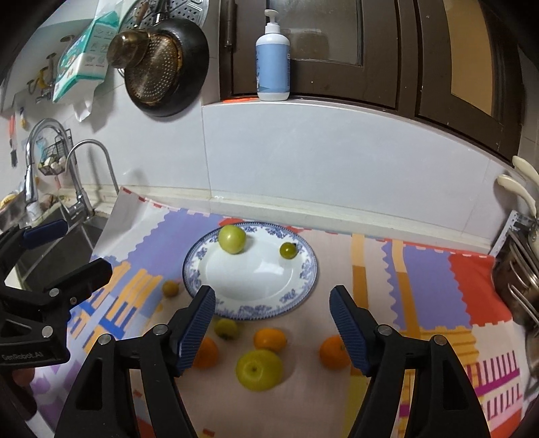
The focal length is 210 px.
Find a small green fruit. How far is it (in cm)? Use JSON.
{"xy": [288, 250], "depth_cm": 34.5}
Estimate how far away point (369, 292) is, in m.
0.293
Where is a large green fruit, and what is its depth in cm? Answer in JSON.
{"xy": [231, 239], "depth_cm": 33.9}
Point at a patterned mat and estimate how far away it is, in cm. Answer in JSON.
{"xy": [438, 286], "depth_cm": 28.5}
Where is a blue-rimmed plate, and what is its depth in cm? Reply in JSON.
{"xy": [303, 286], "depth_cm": 29.4}
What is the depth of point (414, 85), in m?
0.253
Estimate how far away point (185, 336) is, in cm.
7.1
